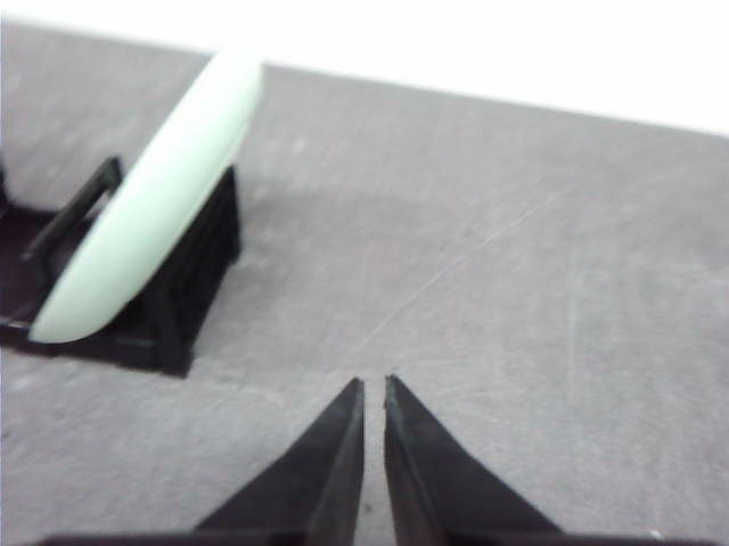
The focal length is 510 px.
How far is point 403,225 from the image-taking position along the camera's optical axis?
45.1cm

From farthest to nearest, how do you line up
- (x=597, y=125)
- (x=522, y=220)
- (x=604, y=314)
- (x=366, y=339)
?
(x=597, y=125), (x=522, y=220), (x=604, y=314), (x=366, y=339)

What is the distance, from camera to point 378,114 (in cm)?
59.9

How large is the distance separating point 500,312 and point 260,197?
0.229 meters

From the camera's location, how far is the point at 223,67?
230 mm

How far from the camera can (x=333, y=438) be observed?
0.093 meters

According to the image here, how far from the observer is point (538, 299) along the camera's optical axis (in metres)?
0.401

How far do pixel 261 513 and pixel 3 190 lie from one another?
1.320ft

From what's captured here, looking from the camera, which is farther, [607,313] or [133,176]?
[607,313]

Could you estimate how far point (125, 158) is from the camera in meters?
0.474

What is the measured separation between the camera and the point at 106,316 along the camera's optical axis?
0.242 meters

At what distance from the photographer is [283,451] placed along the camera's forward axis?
0.286m

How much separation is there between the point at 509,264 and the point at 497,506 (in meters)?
0.372

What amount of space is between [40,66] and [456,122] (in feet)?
1.571

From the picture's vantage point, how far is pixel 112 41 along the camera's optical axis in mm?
652

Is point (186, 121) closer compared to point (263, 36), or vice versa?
point (186, 121)

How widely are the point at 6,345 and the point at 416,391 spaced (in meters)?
0.250

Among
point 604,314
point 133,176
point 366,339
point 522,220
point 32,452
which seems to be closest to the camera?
point 133,176

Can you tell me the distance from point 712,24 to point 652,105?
0.350 feet

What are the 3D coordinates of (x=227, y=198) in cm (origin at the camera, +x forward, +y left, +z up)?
(34.3, 9.8, 4.9)

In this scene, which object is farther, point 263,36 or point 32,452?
point 263,36

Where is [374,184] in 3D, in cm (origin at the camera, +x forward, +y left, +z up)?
(49.2, 0.0, 8.3)

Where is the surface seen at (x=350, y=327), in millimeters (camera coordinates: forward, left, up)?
(359, 17, -39)
